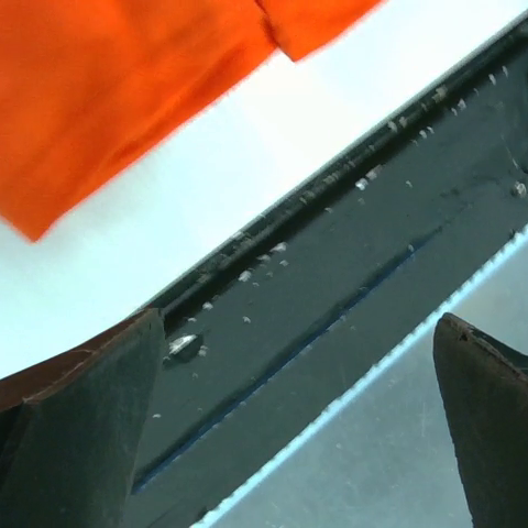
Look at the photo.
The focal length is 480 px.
If the camera had to face away from the orange shirt at 73,99, which way would it rotate, right or left? Right
If the black base rail at 349,286 were nudged toward the picture's centre line, which way would it travel, left or right? Left
